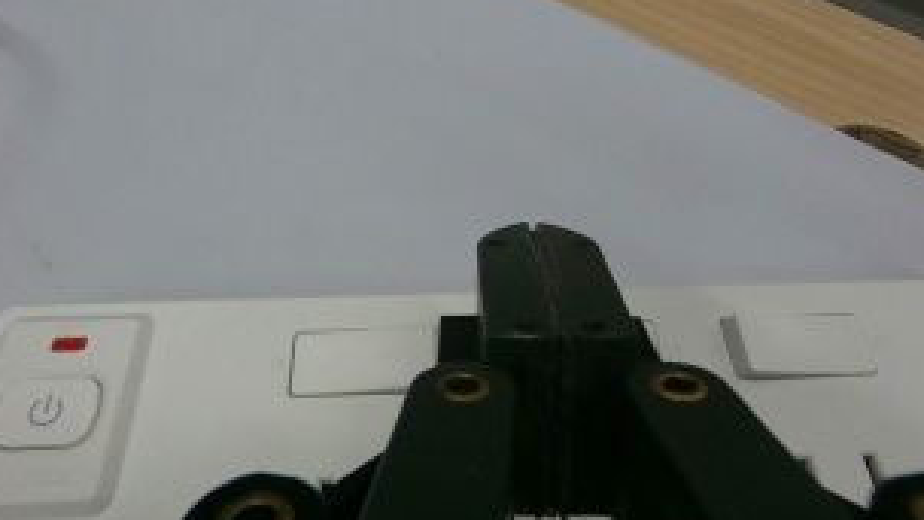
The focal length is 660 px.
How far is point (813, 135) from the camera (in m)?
0.20
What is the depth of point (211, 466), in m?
0.12
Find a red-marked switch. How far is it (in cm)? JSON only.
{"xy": [68, 345], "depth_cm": 12.9}
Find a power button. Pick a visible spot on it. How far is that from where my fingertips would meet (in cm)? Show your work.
Where the fingertips would meet: at (528, 275), depth ~ 11.2 cm
Power button: at (44, 418), depth ~ 12.0 cm
Ahead = object depth - fingertip depth = 12.0 - 11.2 = 0.8 cm
Right of the fingertips ~ -8.8 cm
Down from the fingertips ~ 2.7 cm
Distance = sqrt(ahead**2 + right**2 + down**2) = sqrt(0.8**2 + (-8.8)**2 + 2.7**2) = 9.2 cm
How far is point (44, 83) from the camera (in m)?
0.21
